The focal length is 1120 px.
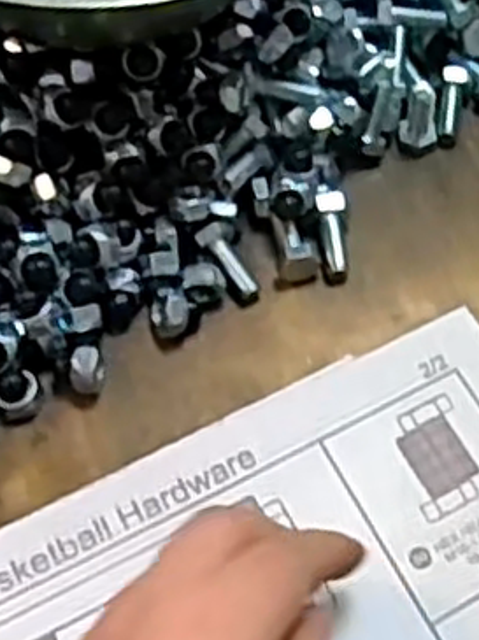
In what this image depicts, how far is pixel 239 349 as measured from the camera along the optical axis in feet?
1.396

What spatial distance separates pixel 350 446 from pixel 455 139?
0.499ft

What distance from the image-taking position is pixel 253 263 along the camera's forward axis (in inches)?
17.47

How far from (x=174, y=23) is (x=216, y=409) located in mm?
148

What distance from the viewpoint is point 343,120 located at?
45.1cm

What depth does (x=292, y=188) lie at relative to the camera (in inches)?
17.01

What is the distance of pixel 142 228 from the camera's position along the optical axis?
0.432m

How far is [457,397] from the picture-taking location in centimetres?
39.9

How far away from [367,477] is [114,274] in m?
0.119

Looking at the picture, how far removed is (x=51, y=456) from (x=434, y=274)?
15.8 cm

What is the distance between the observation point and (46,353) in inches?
16.26

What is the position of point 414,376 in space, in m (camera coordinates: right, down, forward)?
(0.064, 0.020, 0.406)

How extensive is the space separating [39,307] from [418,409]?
13.9cm

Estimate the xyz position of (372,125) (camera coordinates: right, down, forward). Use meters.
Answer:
(0.055, -0.080, 0.456)

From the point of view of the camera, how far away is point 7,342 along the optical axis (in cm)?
40.6

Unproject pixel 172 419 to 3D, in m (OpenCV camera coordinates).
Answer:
(-0.023, 0.035, 0.410)

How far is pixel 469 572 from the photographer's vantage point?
0.370m
